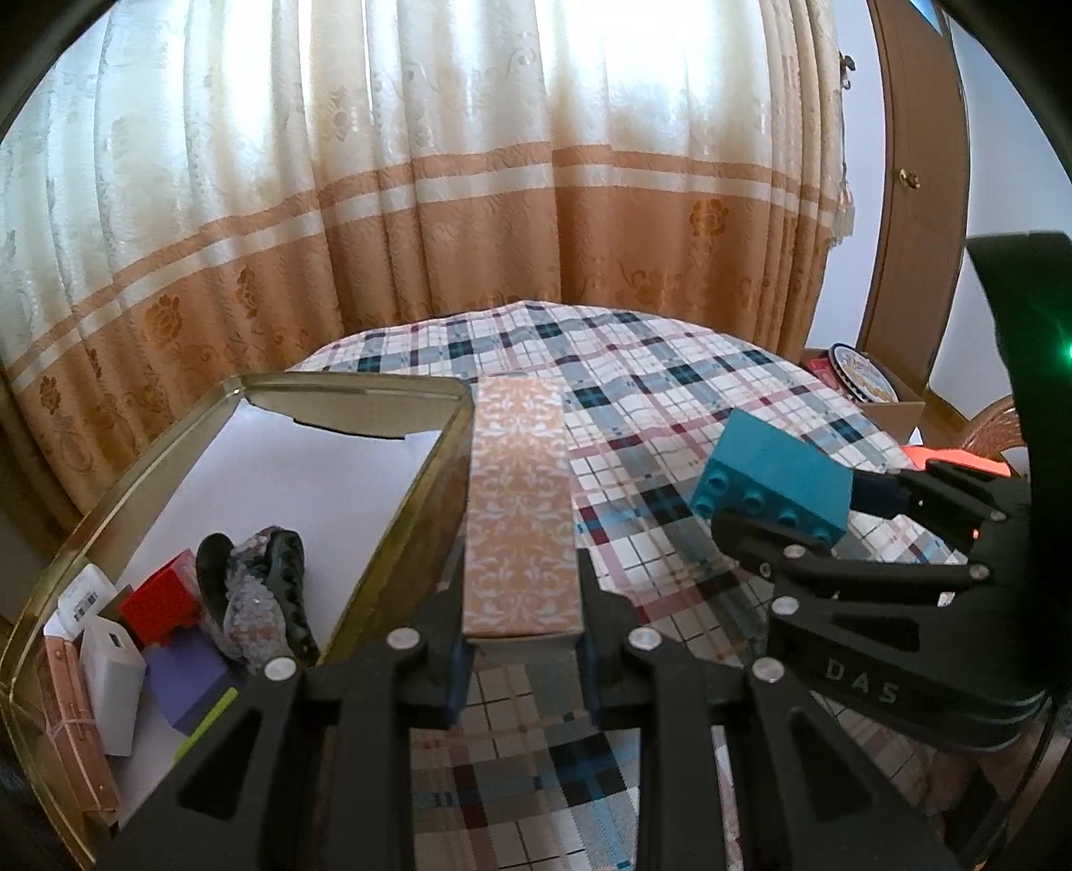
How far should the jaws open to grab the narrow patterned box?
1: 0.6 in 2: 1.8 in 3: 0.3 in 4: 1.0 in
4: 1.0 in

